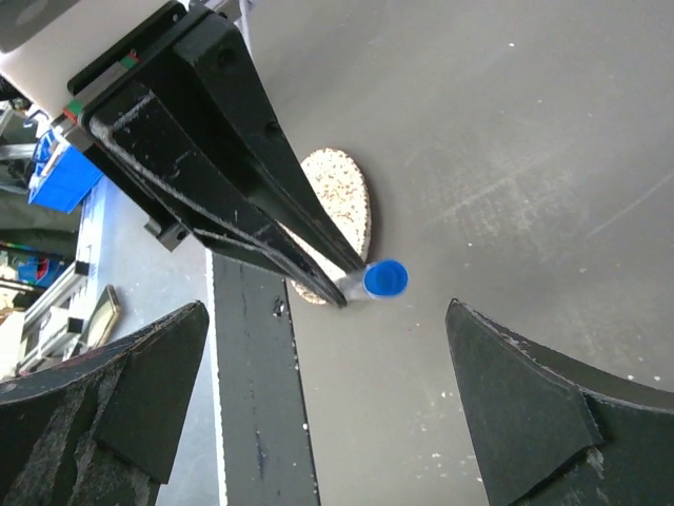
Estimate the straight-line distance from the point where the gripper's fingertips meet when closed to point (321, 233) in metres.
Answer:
0.047

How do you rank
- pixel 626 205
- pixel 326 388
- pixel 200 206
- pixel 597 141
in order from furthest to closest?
pixel 326 388 > pixel 597 141 > pixel 626 205 > pixel 200 206

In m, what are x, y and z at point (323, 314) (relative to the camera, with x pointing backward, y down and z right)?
(-0.388, 0.054, -0.012)

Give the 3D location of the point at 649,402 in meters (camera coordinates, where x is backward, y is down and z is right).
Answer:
(-0.065, 0.023, 0.050)

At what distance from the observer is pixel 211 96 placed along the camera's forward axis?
14.3 centimetres

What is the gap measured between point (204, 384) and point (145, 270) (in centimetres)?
25.8

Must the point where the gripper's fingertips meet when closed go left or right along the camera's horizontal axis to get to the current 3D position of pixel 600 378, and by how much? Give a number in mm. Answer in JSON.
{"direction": "right", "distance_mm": 57}

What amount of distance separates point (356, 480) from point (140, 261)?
50.9 cm

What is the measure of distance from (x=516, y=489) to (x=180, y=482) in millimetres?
468

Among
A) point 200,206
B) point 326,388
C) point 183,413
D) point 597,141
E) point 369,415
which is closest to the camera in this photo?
point 183,413

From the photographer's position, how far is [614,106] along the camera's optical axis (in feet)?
0.884

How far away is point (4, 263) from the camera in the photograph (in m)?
2.941

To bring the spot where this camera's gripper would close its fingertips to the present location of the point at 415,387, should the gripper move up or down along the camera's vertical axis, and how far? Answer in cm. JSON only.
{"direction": "down", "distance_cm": 7.8}

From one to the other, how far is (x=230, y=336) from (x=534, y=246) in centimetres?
32.9

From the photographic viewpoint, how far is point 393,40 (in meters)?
0.425

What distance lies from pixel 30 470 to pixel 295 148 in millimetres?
454

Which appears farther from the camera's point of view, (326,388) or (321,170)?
(321,170)

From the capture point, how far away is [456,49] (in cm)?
36.7

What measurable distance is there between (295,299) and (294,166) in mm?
259

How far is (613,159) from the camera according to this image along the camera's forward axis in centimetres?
26.2

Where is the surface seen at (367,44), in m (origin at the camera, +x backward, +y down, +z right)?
(-0.450, -0.232, 0.033)

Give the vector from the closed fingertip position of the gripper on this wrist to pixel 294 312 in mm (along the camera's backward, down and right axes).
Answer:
(-265, 36, -39)

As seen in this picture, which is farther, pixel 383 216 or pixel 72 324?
pixel 72 324

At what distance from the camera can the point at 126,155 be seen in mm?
133

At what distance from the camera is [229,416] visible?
1.414 feet

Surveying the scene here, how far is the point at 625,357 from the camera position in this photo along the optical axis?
23.1 centimetres

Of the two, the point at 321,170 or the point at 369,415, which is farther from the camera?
the point at 321,170
